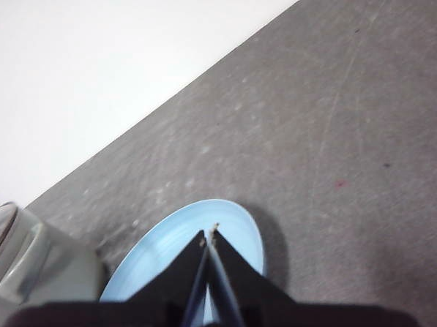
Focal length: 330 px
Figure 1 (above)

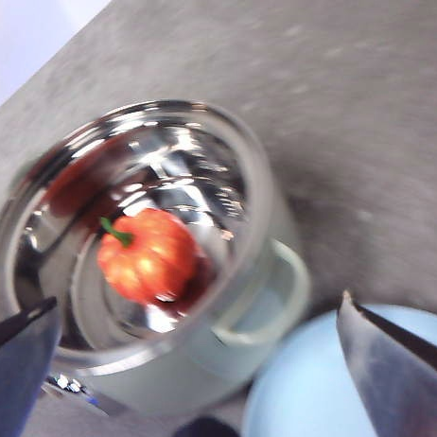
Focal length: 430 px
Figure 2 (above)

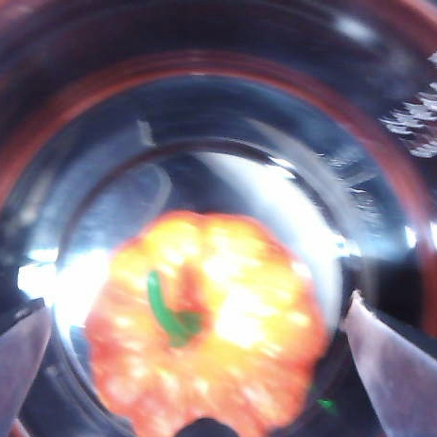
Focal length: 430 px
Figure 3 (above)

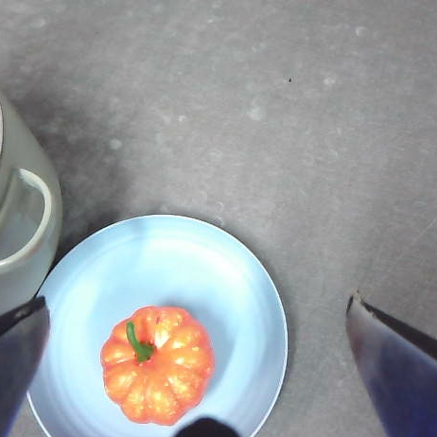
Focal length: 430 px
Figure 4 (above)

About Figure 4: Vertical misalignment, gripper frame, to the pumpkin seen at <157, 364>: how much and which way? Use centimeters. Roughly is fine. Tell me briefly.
The pumpkin seen at <157, 364> is 12 cm down.
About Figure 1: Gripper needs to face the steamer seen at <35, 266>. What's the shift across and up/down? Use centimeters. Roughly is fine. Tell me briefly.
15 cm left and 10 cm down in the gripper's frame.
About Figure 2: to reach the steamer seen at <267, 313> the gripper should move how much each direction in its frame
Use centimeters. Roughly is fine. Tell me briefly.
It's 5 cm right, 8 cm down and 13 cm forward.
